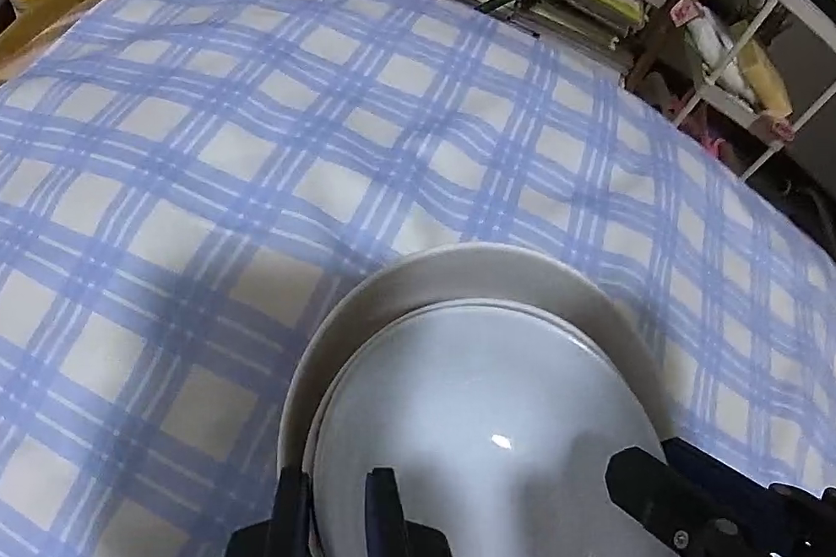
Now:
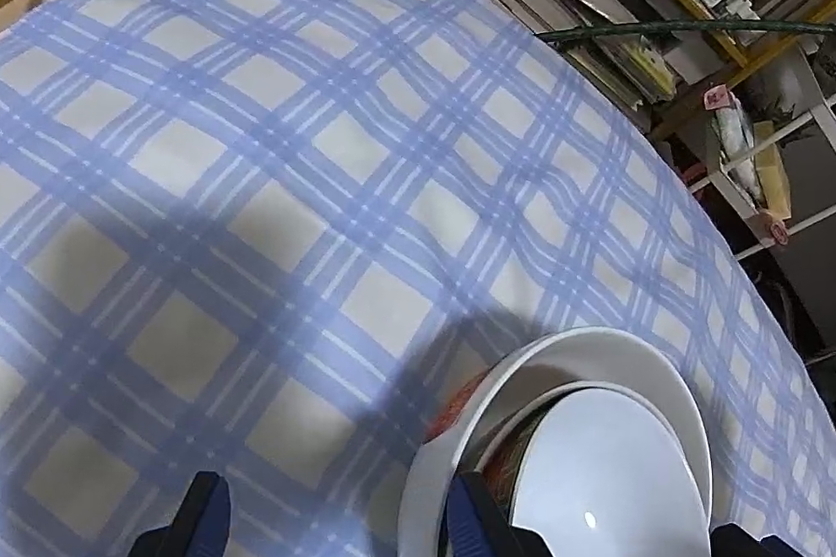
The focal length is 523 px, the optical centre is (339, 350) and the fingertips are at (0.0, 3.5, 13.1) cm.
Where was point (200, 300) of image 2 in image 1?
[112, 315]
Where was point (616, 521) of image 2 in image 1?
[535, 438]
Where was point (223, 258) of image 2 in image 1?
[126, 276]
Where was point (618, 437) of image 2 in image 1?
[510, 353]
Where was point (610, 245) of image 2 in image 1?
[540, 174]
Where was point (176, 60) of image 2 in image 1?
[81, 123]
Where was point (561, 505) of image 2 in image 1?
[460, 432]
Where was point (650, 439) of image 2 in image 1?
[553, 348]
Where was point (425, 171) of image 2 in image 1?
[311, 152]
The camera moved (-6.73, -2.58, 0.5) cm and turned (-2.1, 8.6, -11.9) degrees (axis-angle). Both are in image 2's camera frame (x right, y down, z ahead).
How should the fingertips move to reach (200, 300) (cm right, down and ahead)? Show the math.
Match in image 1: (112, 315)
Lens distortion: too large to triangulate
Depth by eye ≈ 17.8 cm
Right of the camera ≈ -4.9 cm
Down from the camera ≈ -1.8 cm
From the fingertips = (right, down, depth) - fingertips = (-4.9, -1.8, 17.8) - (0.0, 3.5, 13.1) = (-4.9, -5.3, 4.7) cm
Would closing now pinch that exact spot? no
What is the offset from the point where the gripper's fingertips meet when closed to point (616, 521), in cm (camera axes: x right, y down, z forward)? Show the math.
Match in image 1: (535, 438)
Lens distortion: too large to triangulate
Depth by eye ≈ 16.6 cm
Right of the camera ≈ 10.2 cm
Down from the camera ≈ 6.3 cm
From the fingertips = (right, down, depth) - fingertips = (10.2, 6.3, 16.6) - (0.0, 3.5, 13.1) = (10.2, 2.8, 3.5) cm
Would closing now pinch that exact spot? no
